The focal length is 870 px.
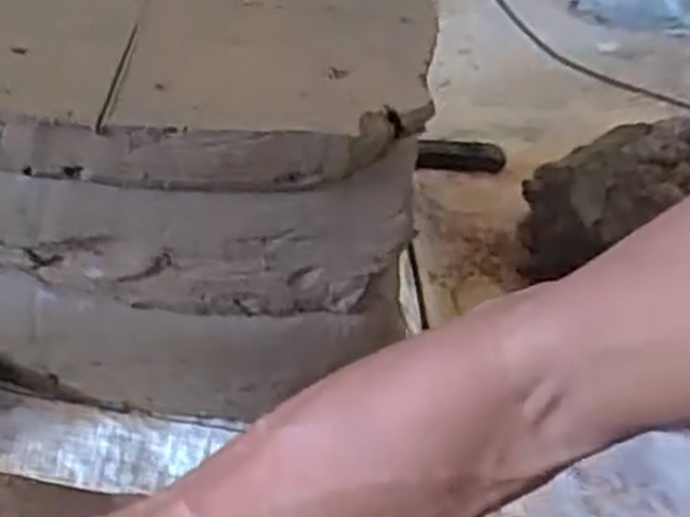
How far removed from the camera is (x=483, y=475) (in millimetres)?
411

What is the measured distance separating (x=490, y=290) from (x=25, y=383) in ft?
1.419

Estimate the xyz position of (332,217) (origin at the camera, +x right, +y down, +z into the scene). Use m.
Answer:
(-0.010, -0.026, 0.559)

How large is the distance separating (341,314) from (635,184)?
1.037 ft

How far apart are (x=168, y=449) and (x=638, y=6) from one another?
104.6 centimetres

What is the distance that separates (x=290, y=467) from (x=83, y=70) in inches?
11.23

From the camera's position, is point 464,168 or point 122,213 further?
point 464,168

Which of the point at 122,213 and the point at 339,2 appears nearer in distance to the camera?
the point at 122,213

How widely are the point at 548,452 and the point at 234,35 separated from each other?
32.9cm

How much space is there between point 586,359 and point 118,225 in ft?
1.031

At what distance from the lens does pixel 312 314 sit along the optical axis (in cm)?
61.4

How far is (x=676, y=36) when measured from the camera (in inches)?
49.61

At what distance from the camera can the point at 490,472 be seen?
0.412 meters

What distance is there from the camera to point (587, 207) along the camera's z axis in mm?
803

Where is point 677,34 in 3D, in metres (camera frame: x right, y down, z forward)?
(0.428, -0.305, 1.260)

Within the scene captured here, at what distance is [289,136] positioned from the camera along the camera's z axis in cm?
50.5

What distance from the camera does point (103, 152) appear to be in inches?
20.17

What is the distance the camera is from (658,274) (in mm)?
348

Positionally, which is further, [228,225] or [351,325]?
[351,325]

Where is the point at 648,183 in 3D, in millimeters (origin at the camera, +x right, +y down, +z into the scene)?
(241, -67, 794)

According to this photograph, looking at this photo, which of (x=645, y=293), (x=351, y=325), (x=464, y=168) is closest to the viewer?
(x=645, y=293)

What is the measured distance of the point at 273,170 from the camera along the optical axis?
525mm

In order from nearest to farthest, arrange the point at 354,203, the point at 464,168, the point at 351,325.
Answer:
the point at 354,203, the point at 351,325, the point at 464,168
